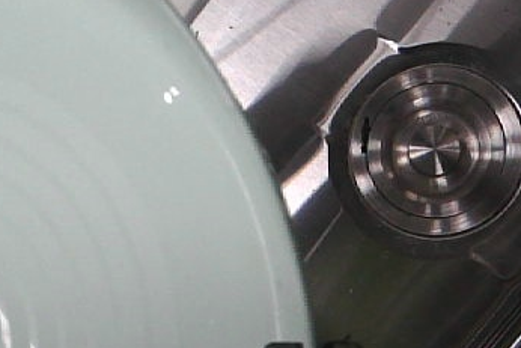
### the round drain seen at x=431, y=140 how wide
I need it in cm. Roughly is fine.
Around 12 cm

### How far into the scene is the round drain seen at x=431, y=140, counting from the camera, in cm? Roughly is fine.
Around 45 cm

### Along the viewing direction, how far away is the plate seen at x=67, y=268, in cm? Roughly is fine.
Around 16 cm

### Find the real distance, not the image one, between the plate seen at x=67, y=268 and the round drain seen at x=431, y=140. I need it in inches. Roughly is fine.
Around 13 in

